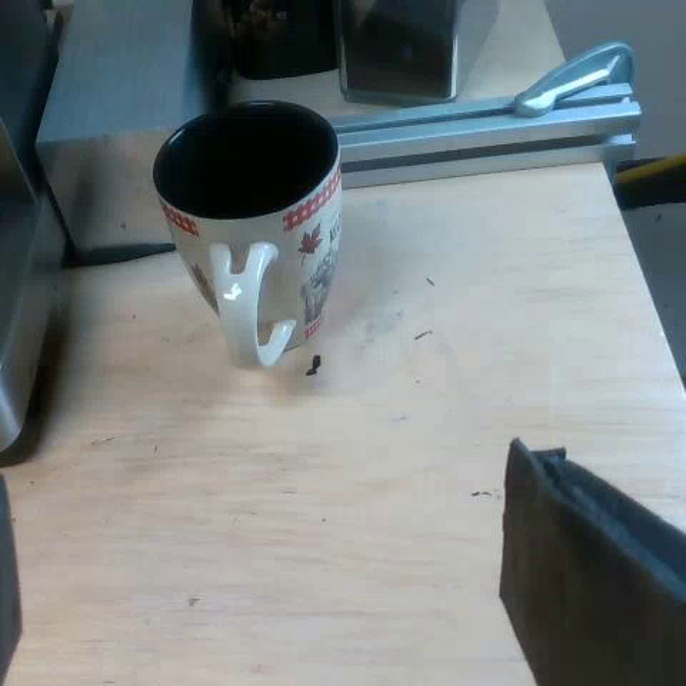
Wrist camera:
grip width for the white mug (mm):
74
3D distance between the white mug @ (x=253, y=223) and the metal lever @ (x=572, y=79) (mm):
240
front-most of the metal lever, the white mug:
white mug
